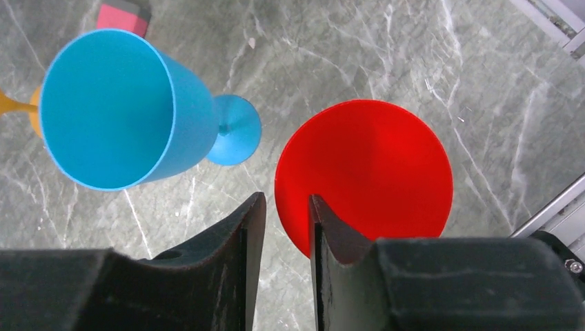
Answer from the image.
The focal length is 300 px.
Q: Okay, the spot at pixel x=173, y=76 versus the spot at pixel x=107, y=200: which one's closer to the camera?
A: The spot at pixel x=173, y=76
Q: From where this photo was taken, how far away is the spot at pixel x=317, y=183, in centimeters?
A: Approx. 15.2 centimetres
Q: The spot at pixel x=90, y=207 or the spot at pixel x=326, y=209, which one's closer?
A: The spot at pixel x=326, y=209
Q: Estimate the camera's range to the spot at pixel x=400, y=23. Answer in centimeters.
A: Approx. 28.9 centimetres
